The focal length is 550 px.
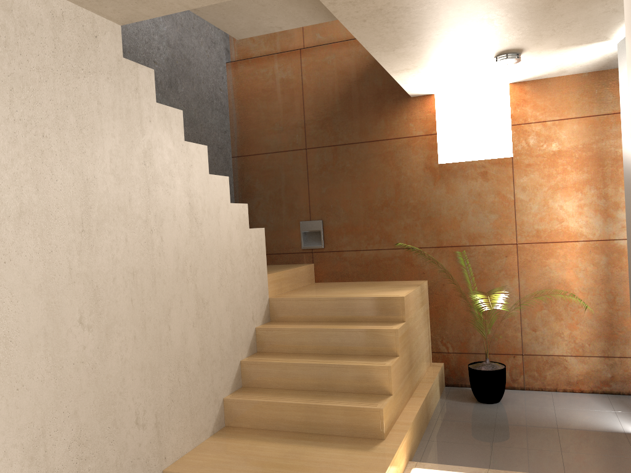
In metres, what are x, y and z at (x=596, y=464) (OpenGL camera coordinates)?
(1.61, -1.30, -3.12)

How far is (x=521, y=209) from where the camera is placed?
4465mm

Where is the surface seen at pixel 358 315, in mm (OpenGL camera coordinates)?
(314, -567, -3947)

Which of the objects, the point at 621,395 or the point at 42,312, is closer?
the point at 42,312

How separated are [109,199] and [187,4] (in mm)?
990

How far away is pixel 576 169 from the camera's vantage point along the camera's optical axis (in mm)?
4309

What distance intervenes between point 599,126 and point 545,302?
4.73ft

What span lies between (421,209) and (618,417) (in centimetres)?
213

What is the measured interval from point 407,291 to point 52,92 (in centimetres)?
271

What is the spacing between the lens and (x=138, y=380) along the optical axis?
2.76m

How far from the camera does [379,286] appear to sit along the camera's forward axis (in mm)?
4506

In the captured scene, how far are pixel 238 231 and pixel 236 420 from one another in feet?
4.12

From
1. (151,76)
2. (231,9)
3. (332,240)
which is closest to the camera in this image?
(151,76)

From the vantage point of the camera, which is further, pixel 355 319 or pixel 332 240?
pixel 332 240

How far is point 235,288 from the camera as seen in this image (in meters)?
3.73

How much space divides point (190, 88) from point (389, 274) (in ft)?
7.86

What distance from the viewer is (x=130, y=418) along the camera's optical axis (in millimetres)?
2689

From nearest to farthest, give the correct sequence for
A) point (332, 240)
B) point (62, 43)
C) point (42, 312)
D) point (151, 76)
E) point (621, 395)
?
point (42, 312), point (62, 43), point (151, 76), point (621, 395), point (332, 240)

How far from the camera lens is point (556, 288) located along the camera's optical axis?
439cm

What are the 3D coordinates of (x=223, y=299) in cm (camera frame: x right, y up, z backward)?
(-60, -41, -357)

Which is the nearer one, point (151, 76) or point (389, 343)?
point (151, 76)

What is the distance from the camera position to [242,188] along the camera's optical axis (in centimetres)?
537

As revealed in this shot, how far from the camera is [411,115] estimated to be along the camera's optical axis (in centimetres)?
475
